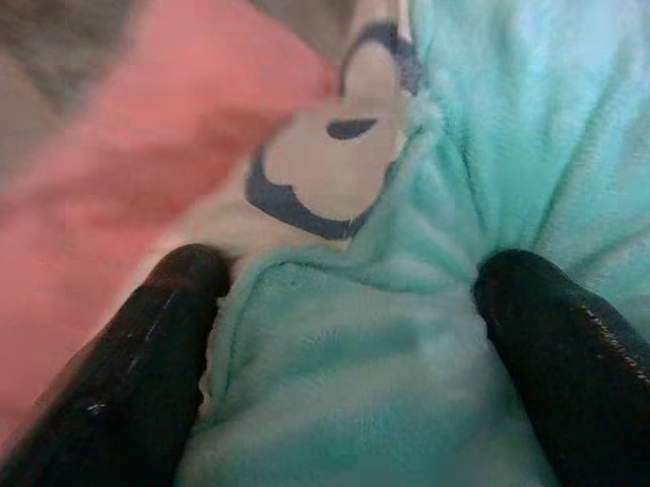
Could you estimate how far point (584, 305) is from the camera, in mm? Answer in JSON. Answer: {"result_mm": 71}
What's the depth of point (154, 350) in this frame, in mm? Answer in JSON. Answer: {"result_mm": 65}
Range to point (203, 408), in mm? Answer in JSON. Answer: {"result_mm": 78}
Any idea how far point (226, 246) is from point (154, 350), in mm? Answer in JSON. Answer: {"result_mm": 33}
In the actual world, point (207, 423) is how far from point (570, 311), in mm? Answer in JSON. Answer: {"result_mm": 67}
